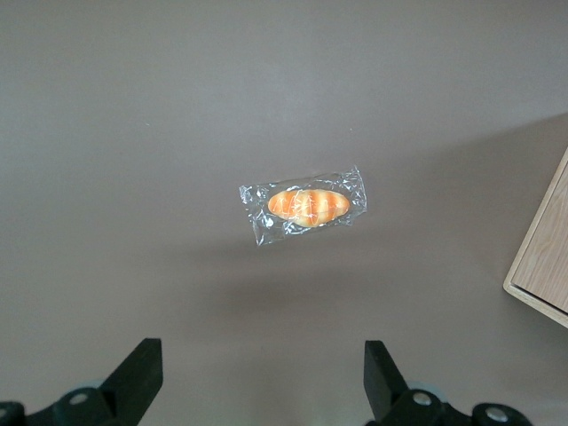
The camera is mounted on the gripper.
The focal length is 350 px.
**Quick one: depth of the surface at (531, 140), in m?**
0.57 meters from the camera.

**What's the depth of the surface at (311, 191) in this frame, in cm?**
The surface at (311, 191) sits about 56 centimeters away.

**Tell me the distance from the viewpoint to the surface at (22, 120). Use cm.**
55 centimeters.

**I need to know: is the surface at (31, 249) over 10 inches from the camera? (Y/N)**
Y.

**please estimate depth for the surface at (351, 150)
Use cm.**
About 57 centimeters.

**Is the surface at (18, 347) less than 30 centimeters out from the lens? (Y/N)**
N.

